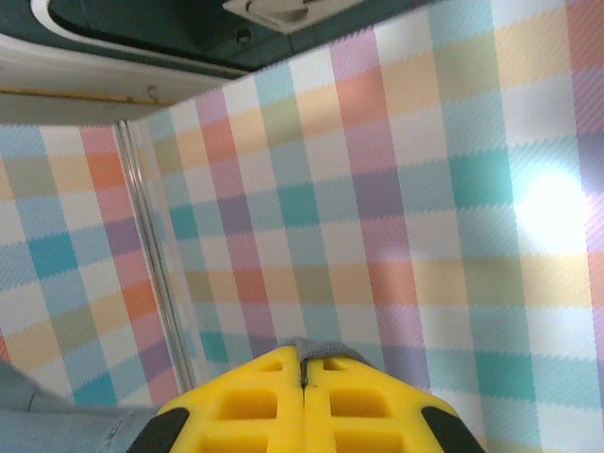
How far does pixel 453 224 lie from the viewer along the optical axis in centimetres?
63.5

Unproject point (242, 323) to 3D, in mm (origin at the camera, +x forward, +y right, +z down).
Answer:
(936, -140, 241)

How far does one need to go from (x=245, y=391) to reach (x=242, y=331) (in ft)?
2.991

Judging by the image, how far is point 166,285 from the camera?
102.8cm

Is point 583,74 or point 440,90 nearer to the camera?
point 583,74

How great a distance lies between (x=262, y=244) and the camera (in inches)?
33.41

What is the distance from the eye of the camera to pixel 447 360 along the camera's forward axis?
0.693 m

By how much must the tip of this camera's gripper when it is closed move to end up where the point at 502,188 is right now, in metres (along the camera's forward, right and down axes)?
(0.494, 0.325, -0.098)

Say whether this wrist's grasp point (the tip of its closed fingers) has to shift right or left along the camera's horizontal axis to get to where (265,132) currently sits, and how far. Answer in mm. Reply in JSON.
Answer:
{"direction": "left", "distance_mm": 69}

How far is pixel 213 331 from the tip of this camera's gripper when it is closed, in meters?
0.963

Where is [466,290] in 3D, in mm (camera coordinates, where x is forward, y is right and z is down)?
(648, 297, 110)

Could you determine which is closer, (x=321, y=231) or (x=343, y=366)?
(x=343, y=366)

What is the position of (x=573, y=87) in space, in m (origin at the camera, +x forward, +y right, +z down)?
(0.516, 0.387, -0.197)

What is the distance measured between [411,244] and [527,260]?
18.5 cm

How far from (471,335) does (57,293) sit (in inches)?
33.77

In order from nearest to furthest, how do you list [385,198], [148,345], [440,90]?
[440,90] < [385,198] < [148,345]

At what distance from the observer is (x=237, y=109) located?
801 millimetres

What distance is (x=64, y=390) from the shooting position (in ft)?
2.637

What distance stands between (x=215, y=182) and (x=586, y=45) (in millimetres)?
712

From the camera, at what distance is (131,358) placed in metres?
0.948

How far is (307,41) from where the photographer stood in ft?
12.711

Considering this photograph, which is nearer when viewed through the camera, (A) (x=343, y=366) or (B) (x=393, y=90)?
(A) (x=343, y=366)

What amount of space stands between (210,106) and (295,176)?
10.42 inches

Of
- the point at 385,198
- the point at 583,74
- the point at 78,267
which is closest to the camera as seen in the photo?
the point at 583,74

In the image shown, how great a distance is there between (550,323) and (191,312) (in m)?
0.829

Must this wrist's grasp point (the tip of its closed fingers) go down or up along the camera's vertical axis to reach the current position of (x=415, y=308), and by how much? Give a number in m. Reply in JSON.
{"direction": "down", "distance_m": 0.117}

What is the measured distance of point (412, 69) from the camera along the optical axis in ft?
2.008
